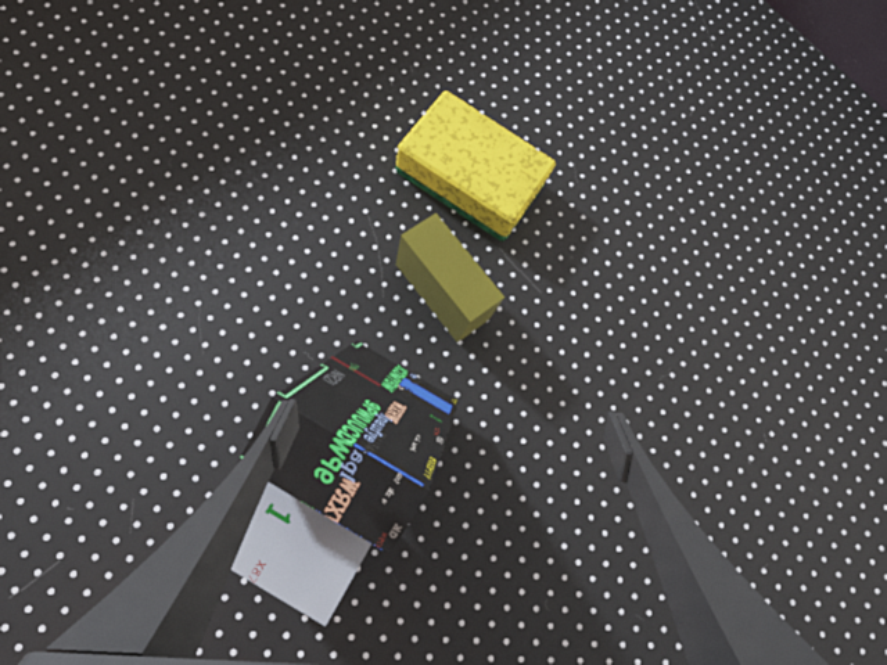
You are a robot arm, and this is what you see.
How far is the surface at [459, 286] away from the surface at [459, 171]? 8.2 cm.
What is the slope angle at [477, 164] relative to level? 0°.
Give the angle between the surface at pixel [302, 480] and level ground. 31°.
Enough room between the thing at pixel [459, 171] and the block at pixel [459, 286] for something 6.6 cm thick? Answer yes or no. No.
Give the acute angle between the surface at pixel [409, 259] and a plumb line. 0°.
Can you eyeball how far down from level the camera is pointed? 70°.
